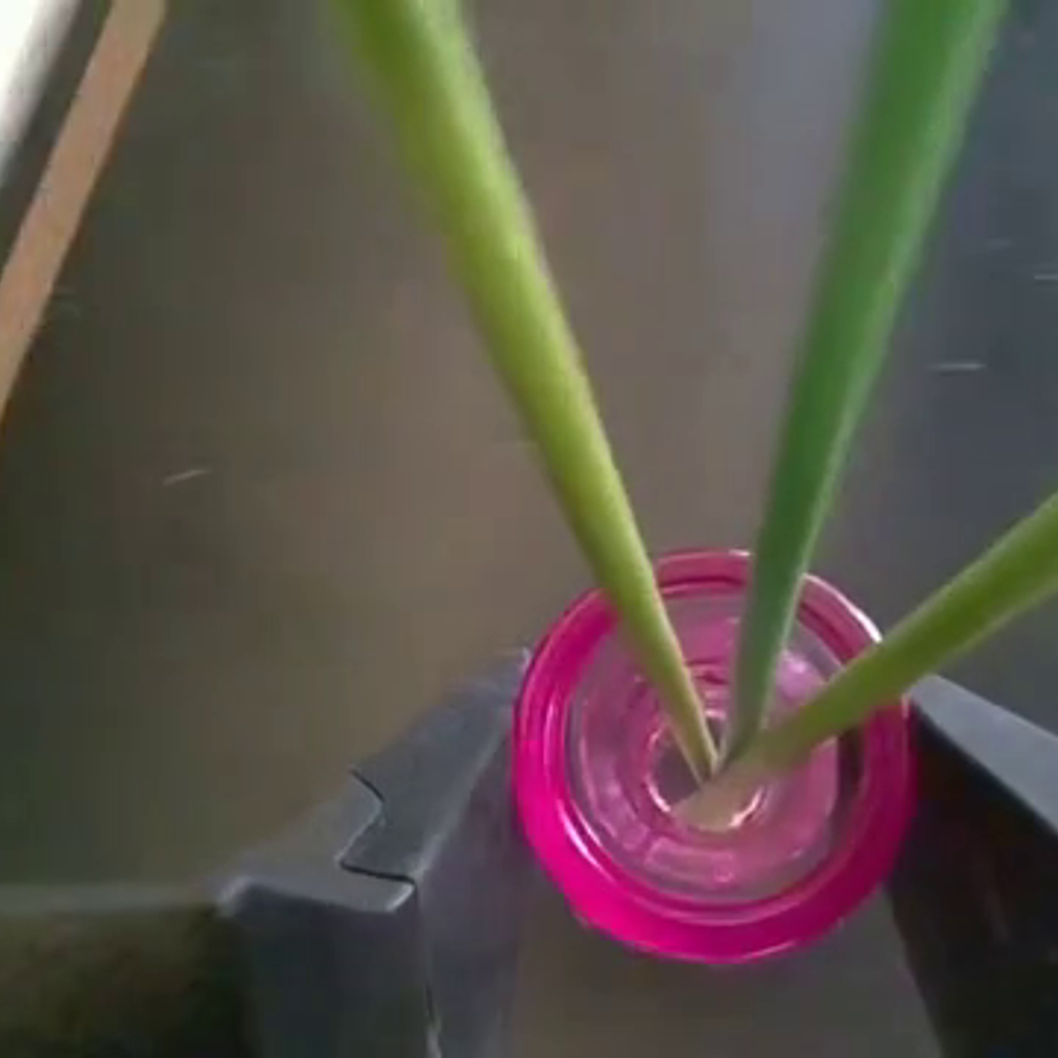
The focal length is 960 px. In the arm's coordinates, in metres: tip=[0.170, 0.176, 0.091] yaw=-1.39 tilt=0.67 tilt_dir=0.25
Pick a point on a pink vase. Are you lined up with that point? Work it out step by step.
Pink vase: at (733, 894)
Spot straight below the gripper: (721, 689)
Error right in the picture ~ 0.000 m
Error up in the picture ~ -0.021 m
Picture right, in the arm's axes = (cos(yaw), sin(yaw)) = (cos(-1.39), sin(-1.39)) = (0.180, -0.984)
Picture up, in the arm's axes = (-sin(yaw), cos(yaw)) = (0.984, 0.180)
Move = error right * picture right + error up * picture up = 0.000 * (0.180, -0.984) + (-0.021) * (0.984, 0.180) = (-0.021, -0.004) m
Target = tip + move = (0.170, 0.176) + (-0.021, -0.004) = (0.149, 0.172) m
Distance to move = sqrt((-0.021)**2 + (-0.004)**2) = 0.021 m
Lined up (within 0.02 m)? 0.021 >= 0.02, so no
